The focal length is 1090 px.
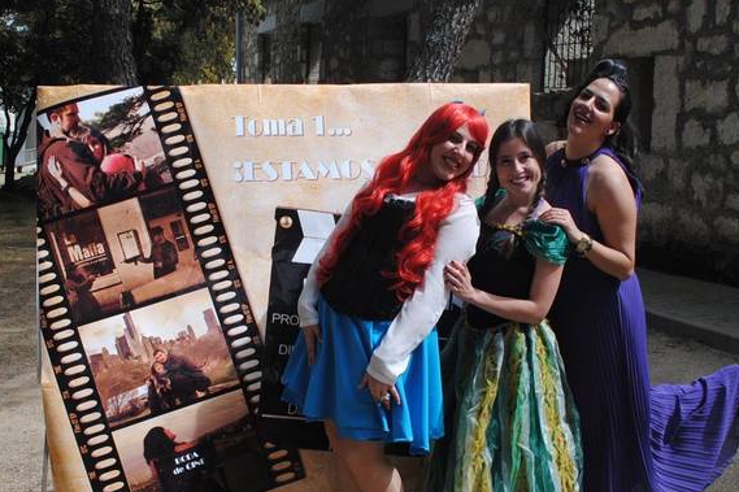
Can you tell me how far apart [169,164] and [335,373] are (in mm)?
840

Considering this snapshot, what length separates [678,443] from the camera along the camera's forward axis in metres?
3.49

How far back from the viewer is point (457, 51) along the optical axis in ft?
22.5

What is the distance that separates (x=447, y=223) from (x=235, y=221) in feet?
2.43

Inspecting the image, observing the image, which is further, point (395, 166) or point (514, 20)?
point (514, 20)

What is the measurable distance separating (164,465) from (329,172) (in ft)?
3.42

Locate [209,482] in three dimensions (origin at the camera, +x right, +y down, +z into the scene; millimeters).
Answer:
(-496, 734, 3333)

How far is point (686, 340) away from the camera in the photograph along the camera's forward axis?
21.9 ft

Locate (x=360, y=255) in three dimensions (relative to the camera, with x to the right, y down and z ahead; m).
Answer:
(-0.03, 0.03, 3.02)

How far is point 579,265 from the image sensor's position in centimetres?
329

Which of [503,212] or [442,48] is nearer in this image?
[503,212]

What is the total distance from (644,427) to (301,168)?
4.33 ft

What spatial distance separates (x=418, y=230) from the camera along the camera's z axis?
295 cm

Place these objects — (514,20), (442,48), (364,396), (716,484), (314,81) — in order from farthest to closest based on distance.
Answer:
(314,81) → (514,20) → (442,48) → (716,484) → (364,396)

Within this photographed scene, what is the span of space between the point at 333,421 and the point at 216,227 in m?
0.72

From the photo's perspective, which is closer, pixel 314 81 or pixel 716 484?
pixel 716 484

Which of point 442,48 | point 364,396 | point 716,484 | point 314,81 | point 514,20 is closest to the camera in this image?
point 364,396

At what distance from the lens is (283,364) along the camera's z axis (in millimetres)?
3368

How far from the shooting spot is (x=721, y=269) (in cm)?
816

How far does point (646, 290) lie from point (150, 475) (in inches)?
213

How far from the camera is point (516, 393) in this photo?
313cm

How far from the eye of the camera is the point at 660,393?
3530 mm

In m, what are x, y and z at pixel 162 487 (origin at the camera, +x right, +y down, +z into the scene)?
(-0.64, 0.74, 3.30)
